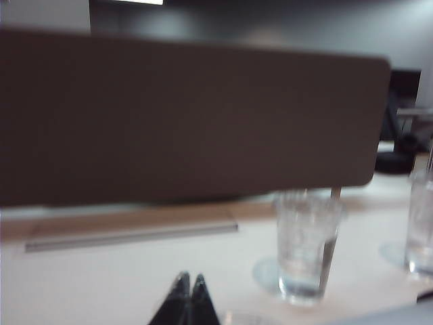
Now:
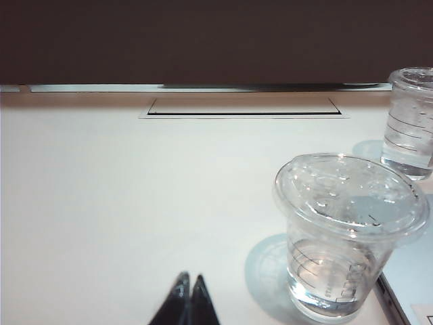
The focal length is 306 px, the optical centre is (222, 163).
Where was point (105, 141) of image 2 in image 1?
out of view
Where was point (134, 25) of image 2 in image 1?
[12, 149]
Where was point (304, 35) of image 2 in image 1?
[195, 156]
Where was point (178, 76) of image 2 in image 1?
[65, 199]
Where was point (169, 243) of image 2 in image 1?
out of view
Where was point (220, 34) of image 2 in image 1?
[113, 156]
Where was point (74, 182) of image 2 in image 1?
out of view
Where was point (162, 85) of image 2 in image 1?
[45, 209]
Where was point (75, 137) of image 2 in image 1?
out of view
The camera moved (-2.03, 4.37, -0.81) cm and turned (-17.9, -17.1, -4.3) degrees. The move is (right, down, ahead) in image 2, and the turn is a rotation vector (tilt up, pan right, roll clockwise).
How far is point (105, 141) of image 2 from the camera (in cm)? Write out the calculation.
Match in image 1: out of view, so can't triangulate
Depth by eye ≈ 51.7 cm
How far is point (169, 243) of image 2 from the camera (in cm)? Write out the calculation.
Match in image 1: out of view, so can't triangulate
Depth by eye ≈ 31.5 cm
